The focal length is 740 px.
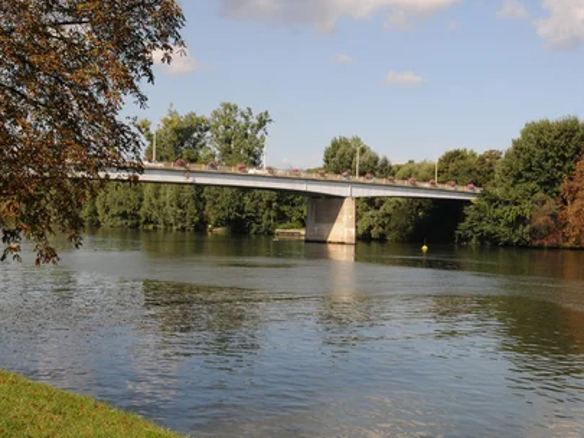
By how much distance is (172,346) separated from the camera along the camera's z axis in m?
26.1

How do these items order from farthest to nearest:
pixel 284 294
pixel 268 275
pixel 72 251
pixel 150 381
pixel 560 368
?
pixel 72 251 > pixel 268 275 > pixel 284 294 > pixel 560 368 > pixel 150 381

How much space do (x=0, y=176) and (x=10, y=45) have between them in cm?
319

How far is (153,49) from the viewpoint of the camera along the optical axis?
848 inches

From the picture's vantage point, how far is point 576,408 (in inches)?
768

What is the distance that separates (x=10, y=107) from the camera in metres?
17.4

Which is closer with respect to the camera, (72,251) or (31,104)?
(31,104)

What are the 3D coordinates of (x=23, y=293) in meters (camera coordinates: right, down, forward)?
(-14.97, 4.15, 40.62)

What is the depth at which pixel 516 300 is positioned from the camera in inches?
1783

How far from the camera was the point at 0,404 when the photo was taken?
12374mm

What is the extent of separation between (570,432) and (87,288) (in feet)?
108

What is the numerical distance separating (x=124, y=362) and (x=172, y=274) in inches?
1291

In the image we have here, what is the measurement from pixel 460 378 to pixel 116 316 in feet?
55.0

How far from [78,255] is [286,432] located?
60.3 meters

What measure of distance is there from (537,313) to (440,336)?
10.6 m

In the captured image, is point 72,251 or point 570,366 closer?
point 570,366

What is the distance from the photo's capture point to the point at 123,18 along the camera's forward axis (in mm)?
19676

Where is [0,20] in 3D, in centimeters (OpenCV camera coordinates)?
(-734, -499, 1851)

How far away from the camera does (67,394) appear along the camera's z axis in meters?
15.4

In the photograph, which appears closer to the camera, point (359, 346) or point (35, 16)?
point (35, 16)

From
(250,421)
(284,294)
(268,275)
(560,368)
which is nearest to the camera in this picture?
(250,421)

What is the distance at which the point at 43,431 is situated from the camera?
36.0 ft

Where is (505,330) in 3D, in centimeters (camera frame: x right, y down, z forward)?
(956, 502, 3319)
